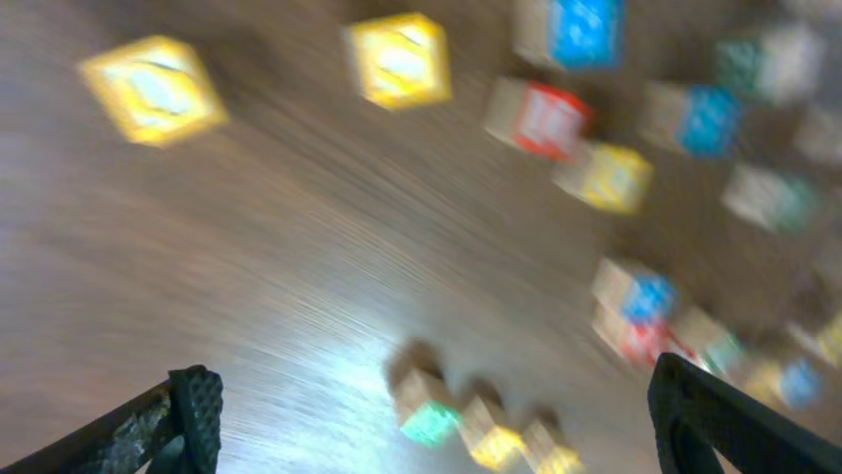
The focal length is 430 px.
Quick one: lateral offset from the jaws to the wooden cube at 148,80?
Left 3.9 inches.
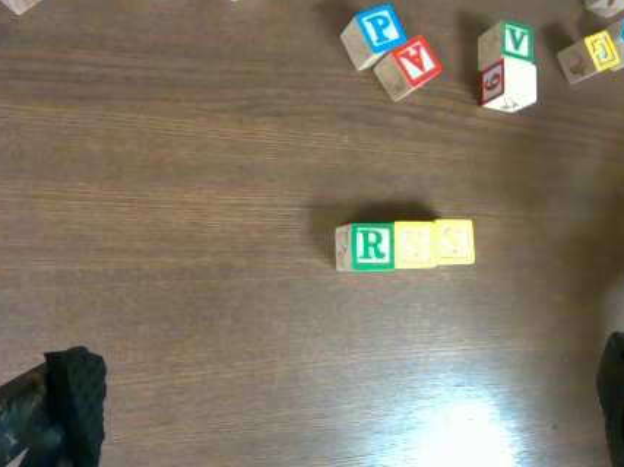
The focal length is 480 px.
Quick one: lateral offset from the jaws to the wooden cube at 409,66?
Right 2.0 inches.
